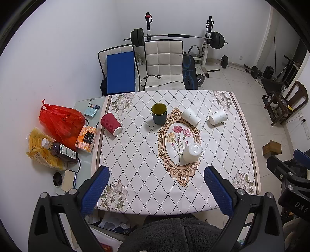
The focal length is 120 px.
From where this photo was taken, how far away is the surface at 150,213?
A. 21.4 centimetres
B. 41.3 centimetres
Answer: B.
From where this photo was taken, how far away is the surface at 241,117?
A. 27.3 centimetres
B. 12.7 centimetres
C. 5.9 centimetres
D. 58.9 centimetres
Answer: D.
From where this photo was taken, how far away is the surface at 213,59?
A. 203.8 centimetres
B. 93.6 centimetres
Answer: A.
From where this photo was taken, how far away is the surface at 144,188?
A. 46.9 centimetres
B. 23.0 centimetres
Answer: A.
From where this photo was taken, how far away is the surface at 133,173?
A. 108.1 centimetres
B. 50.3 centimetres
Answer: B.
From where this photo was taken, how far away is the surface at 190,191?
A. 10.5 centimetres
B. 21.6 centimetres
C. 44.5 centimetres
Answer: C.
